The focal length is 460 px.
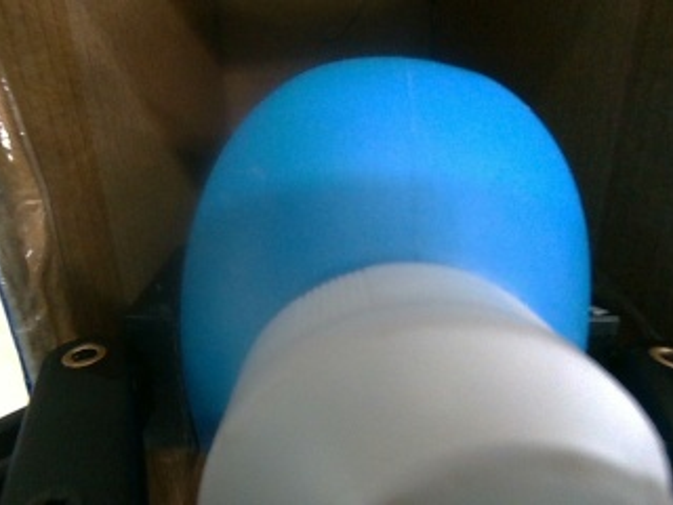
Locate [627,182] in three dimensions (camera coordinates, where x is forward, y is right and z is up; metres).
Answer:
(0.083, 0.050, 0.012)

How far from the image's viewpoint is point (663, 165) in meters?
0.075

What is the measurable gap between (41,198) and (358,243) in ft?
0.143

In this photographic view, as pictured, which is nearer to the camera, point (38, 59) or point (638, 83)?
point (38, 59)

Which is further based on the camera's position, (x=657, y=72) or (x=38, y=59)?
(x=657, y=72)

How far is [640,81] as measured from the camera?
3.10 inches

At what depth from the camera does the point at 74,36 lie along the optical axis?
61 mm

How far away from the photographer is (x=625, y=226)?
79 mm

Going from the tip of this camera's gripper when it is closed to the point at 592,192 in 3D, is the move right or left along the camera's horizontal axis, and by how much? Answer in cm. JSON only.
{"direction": "right", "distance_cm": 4.5}

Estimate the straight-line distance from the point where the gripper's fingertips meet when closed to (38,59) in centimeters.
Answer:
7.8

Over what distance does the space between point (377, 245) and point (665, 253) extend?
4.2 cm

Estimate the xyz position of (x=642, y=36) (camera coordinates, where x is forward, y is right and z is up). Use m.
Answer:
(0.078, 0.050, 0.035)

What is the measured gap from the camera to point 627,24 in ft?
0.265

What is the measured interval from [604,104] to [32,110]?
93 mm

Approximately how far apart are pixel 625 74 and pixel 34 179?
0.306ft

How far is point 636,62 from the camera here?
7.9cm

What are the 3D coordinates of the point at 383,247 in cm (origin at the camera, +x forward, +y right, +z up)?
(7.2, 0.7, 0.1)

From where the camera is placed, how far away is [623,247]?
7.9 cm

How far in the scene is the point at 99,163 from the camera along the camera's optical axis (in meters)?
0.067

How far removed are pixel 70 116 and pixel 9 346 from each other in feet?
0.880

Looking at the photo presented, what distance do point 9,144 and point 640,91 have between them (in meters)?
0.093

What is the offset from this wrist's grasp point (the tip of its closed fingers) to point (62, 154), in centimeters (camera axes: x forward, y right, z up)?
(-5.7, -3.7, 2.0)

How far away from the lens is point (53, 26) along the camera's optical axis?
2.21 inches
